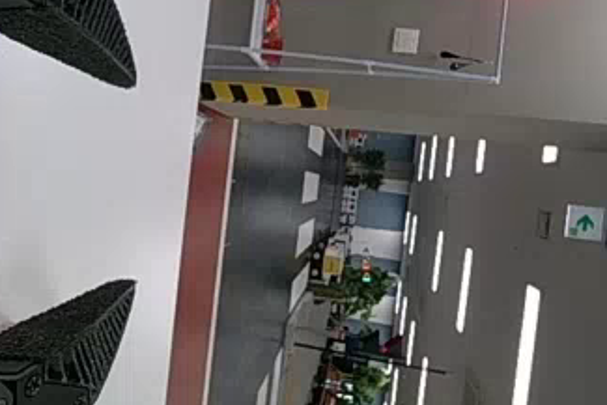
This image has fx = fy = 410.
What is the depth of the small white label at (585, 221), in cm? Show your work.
Actual size ≈ 23.0 cm
Edges: (584, 240), (587, 207)
Apparent size = sqrt((587 - 584)^2 + (240 - 207)^2) = 33 px
Depth = focal length * actual size / apparent size = 410 * 23.0 / 33 = 285.8 cm
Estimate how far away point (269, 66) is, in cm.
214.1
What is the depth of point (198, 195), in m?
2.633
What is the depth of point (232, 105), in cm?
244.4
